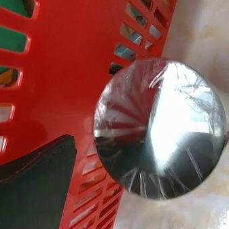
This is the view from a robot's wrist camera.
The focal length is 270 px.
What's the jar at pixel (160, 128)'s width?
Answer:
roughly 6.6 centimeters
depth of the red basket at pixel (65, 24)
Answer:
13.2 centimeters from the camera.
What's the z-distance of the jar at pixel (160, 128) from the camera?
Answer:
12.3 centimeters or so.
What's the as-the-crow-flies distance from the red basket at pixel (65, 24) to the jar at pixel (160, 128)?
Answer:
Around 7.0 centimeters, point to point.
